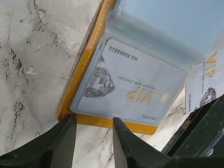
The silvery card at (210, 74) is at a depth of 21 centimetres.
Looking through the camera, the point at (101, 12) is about 12 centimetres away.
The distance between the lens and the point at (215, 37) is 17 centimetres.
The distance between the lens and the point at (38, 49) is 12 centimetres.
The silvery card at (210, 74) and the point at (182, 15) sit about 9 centimetres from each other.
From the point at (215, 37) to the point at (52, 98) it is 14 centimetres.
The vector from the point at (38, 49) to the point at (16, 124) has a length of 6 centimetres.
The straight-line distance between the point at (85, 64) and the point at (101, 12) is 3 centimetres.
